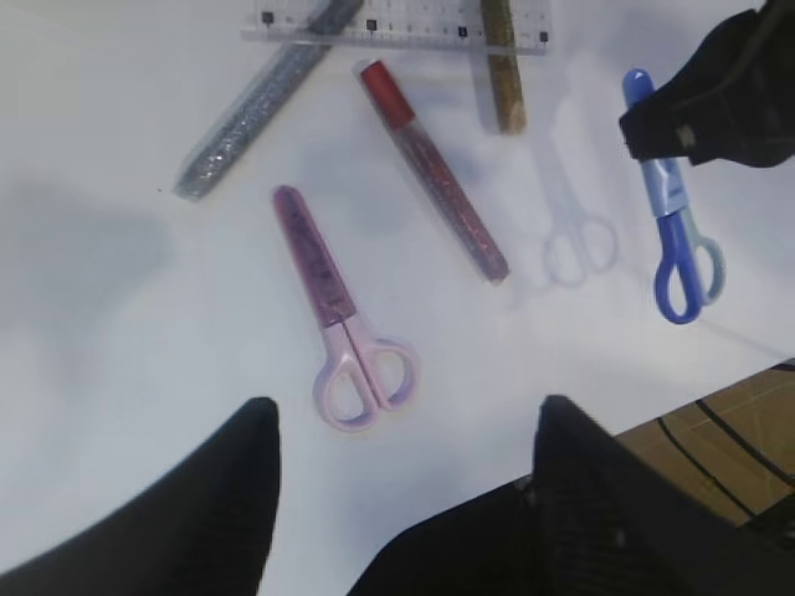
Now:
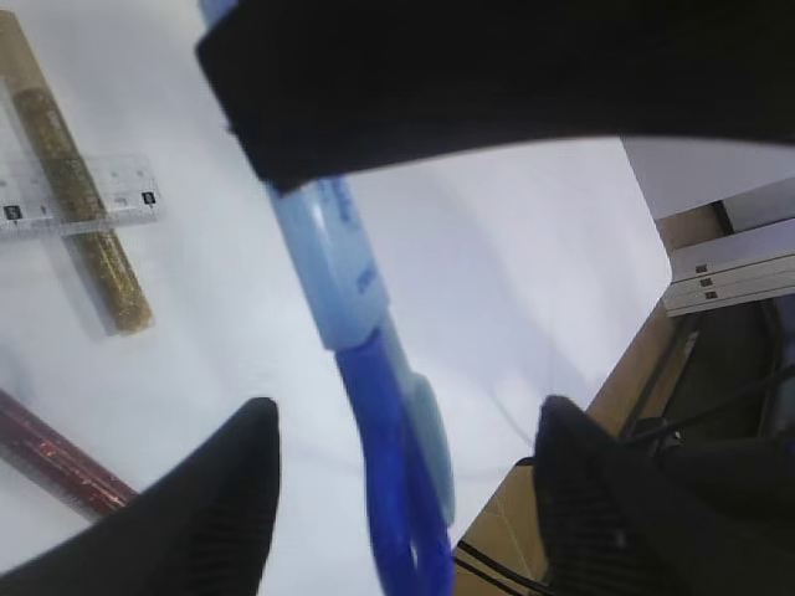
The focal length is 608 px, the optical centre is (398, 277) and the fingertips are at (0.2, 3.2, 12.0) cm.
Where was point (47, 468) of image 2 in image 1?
[440, 189]
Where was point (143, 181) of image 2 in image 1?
[543, 23]
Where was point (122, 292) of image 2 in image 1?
[510, 103]
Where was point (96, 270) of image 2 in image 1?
[498, 83]
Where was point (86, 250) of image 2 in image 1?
[495, 67]
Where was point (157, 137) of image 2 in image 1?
out of view
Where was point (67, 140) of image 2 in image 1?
out of view
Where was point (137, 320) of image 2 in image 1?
[515, 127]
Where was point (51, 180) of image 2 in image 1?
[487, 14]
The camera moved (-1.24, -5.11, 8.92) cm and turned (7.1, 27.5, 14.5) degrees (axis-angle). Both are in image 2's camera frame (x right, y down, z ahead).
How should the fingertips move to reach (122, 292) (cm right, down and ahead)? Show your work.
In image 1: (510, 103)
Lens distortion: small
With the camera's turn undone = (510, 103) rotated by (-7.1, -27.5, -14.5) degrees = (176, 192)
Disparity in y = 192 - 292 = -100 px
Pixels from centre = 192 - 277 = -85 px
Depth = (focal length * move down - pixels from centre * move ahead) / disparity = (608 * (-5.11) - (-85) * 8.92) / (-100) = (-3106.88 - (-758.2)) / (-100) = -2348.68 / (-100) = 23.5 cm
Right of the camera = (x - centre x) * depth / focal length = (122 - 398) * 23.5 / 608 = -10.7 cm
Down from the camera = (y - centre y) * depth / focal length = (292 - 277) * 23.5 / 608 = 0.6 cm
From the fingertips = (right, down, depth) - fingertips = (-10.7, 0.6, 23.5) - (0.2, 3.2, 12.0) = (-10.9, -2.6, 11.5) cm
Between the fingers? no
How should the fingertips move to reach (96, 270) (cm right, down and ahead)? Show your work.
In image 1: (498, 83)
Lens distortion: small
With the camera's turn undone = (498, 83) rotated by (-7.1, -27.5, -14.5) degrees = (158, 174)
Disparity in y = 174 - 270 = -96 px
Pixels from centre = 174 - 277 = -103 px
Depth = (focal length * move down - pixels from centre * move ahead) / disparity = (608 * (-5.11) - (-103) * 8.92) / (-96) = (-3106.88 - (-918.76)) / (-96) = -2188.12 / (-96) = 22.8 cm
Right of the camera = (x - centre x) * depth / focal length = (96 - 398) * 22.8 / 608 = -11.3 cm
Down from the camera = (y - centre y) * depth / focal length = (270 - 277) * 22.8 / 608 = -0.3 cm
From the fingertips = (right, down, depth) - fingertips = (-11.3, -0.3, 22.8) - (0.2, 3.2, 12.0) = (-11.5, -3.5, 10.8) cm
Between the fingers? no
